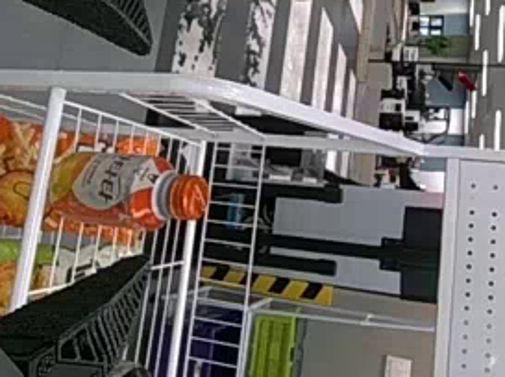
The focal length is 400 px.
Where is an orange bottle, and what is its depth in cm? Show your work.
Location: (113, 189)
Edge pixels: (52, 181), (206, 200)
Span in the image = √((206 − 52)² + (200 − 181)²) = 155 px
True span ≈ 13.6 cm
Distance = focal length × true span ÷ span in the image = 400 × 13.6 ÷ 155 = 35.1 cm
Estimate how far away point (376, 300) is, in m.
2.094
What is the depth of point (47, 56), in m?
1.320
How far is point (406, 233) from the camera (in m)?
1.420
